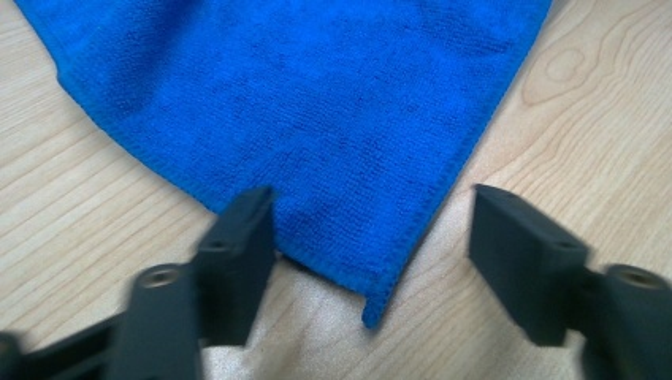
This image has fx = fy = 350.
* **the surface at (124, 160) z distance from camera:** 5.0 inches
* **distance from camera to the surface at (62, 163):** 5.3 inches
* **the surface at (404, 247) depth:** 4.2 inches
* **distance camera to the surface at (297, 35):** 6.2 inches
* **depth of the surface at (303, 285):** 4.2 inches
